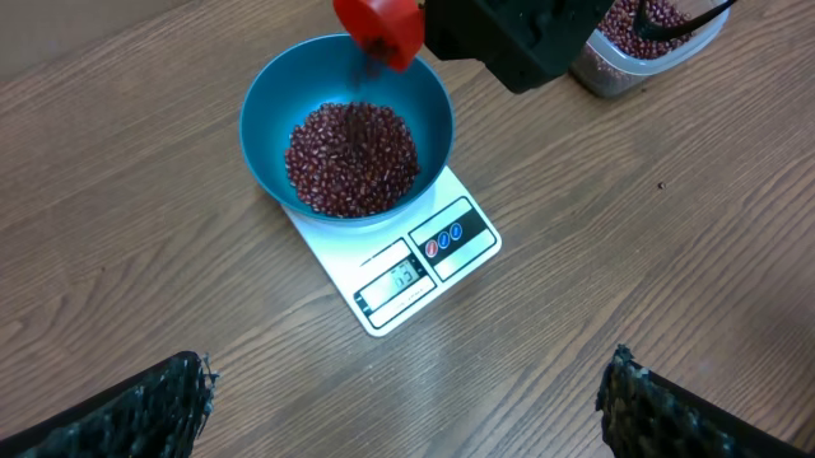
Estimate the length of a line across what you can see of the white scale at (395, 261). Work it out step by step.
True span ≈ 15.1 cm
Edge pixels: (330, 276), (463, 187)
Span in the image = √((463 - 330)² + (276 - 187)²) = 160 px
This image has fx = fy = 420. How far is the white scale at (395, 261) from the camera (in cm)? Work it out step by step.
Depth = focal length × true span / span in the image = 420 × 15.1 / 160 = 39.6 cm
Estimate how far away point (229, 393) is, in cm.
35.0
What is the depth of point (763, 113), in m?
0.48
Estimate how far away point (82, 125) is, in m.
0.42
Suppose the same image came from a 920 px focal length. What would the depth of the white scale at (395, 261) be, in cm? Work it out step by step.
Depth = focal length × true span / span in the image = 920 × 15.1 / 160 = 86.8 cm
